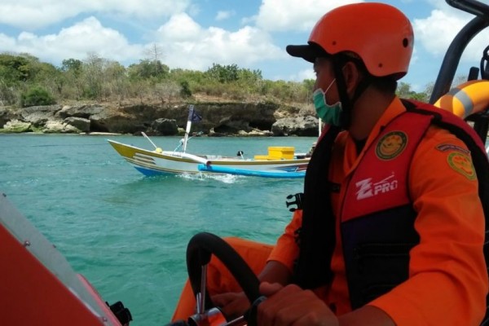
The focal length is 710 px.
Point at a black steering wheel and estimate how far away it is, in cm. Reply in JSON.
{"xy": [226, 257], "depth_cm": 157.1}
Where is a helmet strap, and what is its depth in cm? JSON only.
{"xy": [345, 94], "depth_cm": 182.4}
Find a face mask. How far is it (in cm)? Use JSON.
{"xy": [327, 108], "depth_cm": 186.9}
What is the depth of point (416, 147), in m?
1.640
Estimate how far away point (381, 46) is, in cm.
180.5
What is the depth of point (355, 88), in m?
1.827
